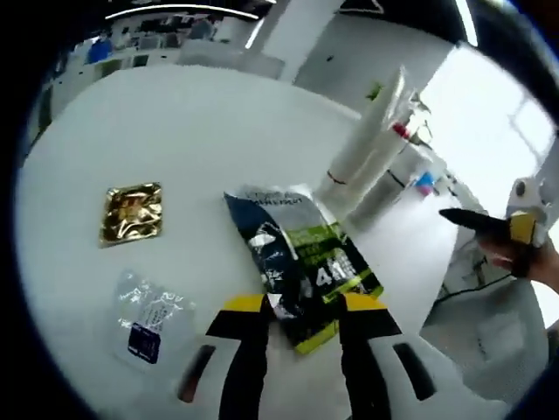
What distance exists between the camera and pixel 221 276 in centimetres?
12.1

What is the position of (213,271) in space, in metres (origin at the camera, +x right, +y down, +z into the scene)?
(-0.062, 0.041, 0.121)

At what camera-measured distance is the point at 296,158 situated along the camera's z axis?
0.912 feet

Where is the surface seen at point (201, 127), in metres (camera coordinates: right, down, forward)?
(-0.149, -0.135, 0.234)

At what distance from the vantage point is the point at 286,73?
2147mm

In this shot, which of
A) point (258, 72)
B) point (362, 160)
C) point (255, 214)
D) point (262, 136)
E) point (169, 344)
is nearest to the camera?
point (169, 344)

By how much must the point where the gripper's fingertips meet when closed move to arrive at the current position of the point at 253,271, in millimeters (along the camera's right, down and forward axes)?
(-31, -7, 10)

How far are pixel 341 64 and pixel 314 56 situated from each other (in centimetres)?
64.1

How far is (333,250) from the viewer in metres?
0.175

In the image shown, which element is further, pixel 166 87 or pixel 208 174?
pixel 166 87

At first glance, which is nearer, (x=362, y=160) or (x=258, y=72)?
(x=362, y=160)

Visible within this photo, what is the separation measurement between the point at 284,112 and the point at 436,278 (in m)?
0.501

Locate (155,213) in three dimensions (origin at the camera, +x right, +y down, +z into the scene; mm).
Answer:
(-123, -2, 124)

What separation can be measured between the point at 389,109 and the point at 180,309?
24.5cm

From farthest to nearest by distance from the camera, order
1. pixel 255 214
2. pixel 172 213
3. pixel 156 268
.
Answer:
1. pixel 255 214
2. pixel 172 213
3. pixel 156 268

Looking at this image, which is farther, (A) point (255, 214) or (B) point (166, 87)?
(B) point (166, 87)

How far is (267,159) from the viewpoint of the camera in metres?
0.244

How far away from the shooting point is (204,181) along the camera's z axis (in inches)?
6.74

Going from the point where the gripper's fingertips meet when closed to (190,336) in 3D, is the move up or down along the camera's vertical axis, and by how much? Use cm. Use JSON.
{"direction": "down", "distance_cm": 2.6}

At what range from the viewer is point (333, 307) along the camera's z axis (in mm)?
137

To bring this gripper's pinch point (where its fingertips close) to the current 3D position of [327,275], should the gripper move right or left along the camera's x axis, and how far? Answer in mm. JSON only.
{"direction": "right", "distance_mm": 29}

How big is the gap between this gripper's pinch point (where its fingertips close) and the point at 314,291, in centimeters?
2.5

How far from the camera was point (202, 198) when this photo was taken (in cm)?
15.7

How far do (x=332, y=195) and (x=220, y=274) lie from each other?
161 millimetres

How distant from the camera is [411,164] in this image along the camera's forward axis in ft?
0.520

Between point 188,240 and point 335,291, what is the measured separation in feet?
0.422

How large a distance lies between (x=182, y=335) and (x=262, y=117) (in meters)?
0.384
